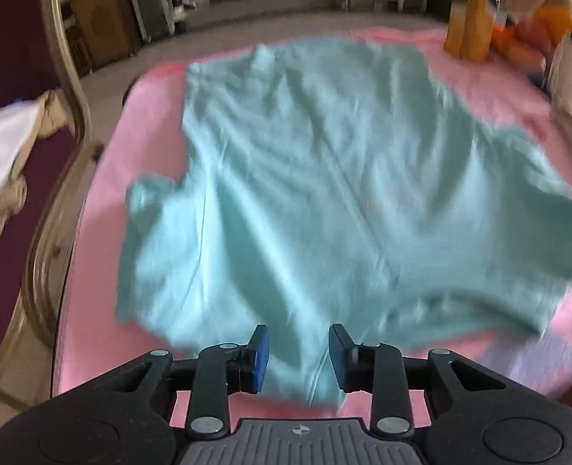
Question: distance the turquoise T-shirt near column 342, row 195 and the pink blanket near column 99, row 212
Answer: 23.9 centimetres

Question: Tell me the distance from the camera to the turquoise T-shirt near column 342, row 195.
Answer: 26.1 centimetres

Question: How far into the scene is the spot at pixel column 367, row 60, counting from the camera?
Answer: 42.9 centimetres

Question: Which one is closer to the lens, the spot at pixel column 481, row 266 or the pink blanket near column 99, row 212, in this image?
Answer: The spot at pixel column 481, row 266

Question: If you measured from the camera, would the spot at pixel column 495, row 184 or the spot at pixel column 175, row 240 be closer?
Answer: The spot at pixel column 175, row 240

